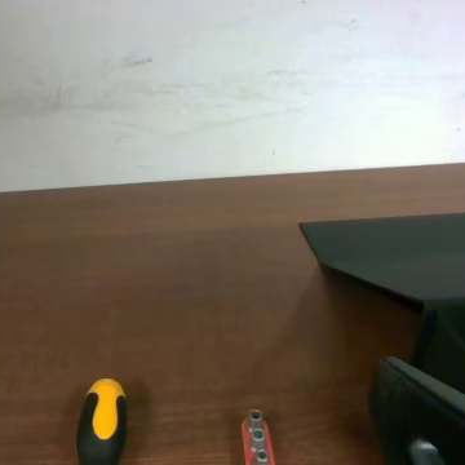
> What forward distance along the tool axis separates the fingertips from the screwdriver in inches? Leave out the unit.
3.9
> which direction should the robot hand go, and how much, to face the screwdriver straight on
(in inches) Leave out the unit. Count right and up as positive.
[-1.6, -5.3]
